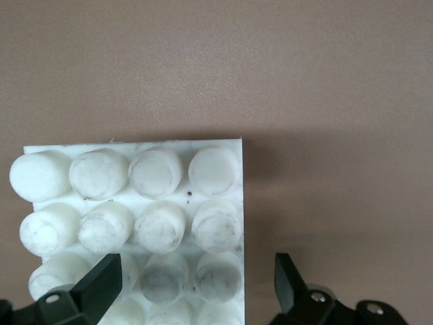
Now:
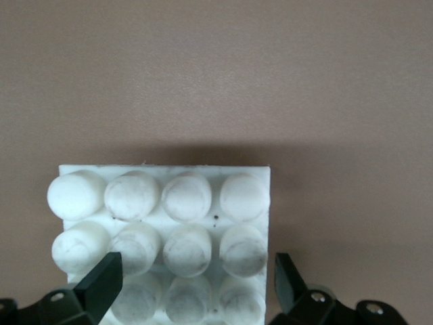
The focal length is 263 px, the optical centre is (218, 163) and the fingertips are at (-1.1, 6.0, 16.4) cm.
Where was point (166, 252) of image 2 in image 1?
[136, 229]
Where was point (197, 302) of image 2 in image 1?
[171, 280]
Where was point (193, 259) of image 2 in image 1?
[164, 235]
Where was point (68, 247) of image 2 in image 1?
[35, 229]
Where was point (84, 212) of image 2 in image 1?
[48, 192]
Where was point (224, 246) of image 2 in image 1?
[196, 221]
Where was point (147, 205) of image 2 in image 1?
[114, 182]
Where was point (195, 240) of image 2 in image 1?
[166, 215]
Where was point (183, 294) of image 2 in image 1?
[157, 272]
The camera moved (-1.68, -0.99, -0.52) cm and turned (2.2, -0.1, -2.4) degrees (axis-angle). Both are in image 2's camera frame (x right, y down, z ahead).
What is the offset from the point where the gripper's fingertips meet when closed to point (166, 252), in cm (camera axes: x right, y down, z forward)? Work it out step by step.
Match in image 1: (136, 229)
Lens distortion: small
Corrected for the turn = (136, 229) rotated by (-2.2, 0.1, 2.4) degrees = (133, 236)
Shift in x = 133 - 166 = -33 px
Pixels from centre = 133 - 218 = -85 px
Depth = (focal length * move right - pixels from centre * move ahead) / shift = (263 * (-1.68) - (-85) * (-0.52)) / (-33) = (-441.84 - 44.2) / (-33) = -486.04 / (-33) = 14.7 cm
Right of the camera = (x - centre x) * depth / focal length = (166 - 218) * 14.7 / 263 = -2.9 cm
Down from the camera = (y - centre y) * depth / focal length = (252 - 163) * 14.7 / 263 = 5.0 cm
Offset = (right, down, depth) - fingertips = (-2.9, 5.0, 14.7) - (-1.1, 6.0, 16.4) = (-1.8, -1.0, -1.7) cm
Between the fingers? maybe
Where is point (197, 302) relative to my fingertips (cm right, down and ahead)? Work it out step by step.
Match in image 1: (171, 280)
Lens distortion: small
Corrected for the turn = (171, 280) rotated by (-2.2, 0.1, 2.4) degrees = (165, 290)
Shift in x = 165 - 197 = -32 px
Pixels from centre = 165 - 218 = -53 px
Depth = (focal length * move right - pixels from centre * move ahead) / shift = (263 * (-1.68) - (-53) * (-0.52)) / (-32) = (-441.84 - 27.56) / (-32) = -469.4 / (-32) = 14.7 cm
Right of the camera = (x - centre x) * depth / focal length = (197 - 218) * 14.7 / 263 = -1.2 cm
Down from the camera = (y - centre y) * depth / focal length = (302 - 163) * 14.7 / 263 = 7.8 cm
Offset = (right, down, depth) - fingertips = (-1.2, 7.8, 14.7) - (-1.1, 6.0, 16.4) = (-0.1, 1.8, -1.7) cm
Between the fingers? maybe
